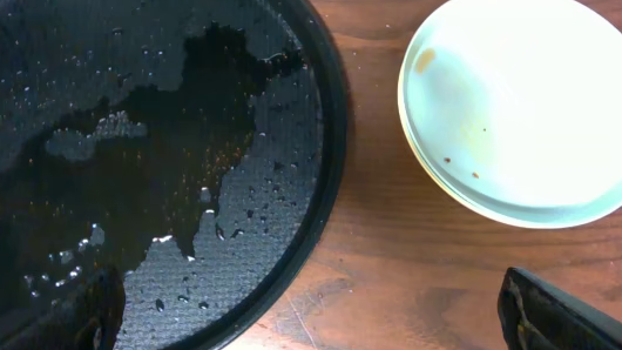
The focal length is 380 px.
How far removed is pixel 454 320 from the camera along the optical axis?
258mm

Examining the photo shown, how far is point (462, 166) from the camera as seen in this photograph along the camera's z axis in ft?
0.906

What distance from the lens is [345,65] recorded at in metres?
0.302

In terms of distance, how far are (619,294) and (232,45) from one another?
33.2 centimetres

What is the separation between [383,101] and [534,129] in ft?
0.376

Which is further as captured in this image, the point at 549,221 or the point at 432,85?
the point at 432,85

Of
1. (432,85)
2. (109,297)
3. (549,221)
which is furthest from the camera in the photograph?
(432,85)

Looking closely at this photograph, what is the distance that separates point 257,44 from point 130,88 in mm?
105

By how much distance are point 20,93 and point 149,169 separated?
0.410 feet

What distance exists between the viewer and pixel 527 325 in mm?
86

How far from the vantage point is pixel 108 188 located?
274 millimetres

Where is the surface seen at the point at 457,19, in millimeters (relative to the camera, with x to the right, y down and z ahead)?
(113, -121, 291)

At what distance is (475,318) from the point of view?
0.848 feet

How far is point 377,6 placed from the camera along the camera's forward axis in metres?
0.315

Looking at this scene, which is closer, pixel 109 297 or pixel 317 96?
pixel 109 297

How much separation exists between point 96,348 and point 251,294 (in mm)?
173

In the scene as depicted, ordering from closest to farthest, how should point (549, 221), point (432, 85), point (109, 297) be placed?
point (109, 297), point (549, 221), point (432, 85)

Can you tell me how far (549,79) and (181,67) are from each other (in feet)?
0.947

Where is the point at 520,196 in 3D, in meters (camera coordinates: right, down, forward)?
(0.149, 0.015, 0.272)

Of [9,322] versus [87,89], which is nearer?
[9,322]

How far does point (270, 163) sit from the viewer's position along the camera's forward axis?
0.279 metres

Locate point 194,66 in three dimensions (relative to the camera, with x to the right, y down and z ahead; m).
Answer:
(-0.092, -0.086, 0.297)

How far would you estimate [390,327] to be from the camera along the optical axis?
257 mm
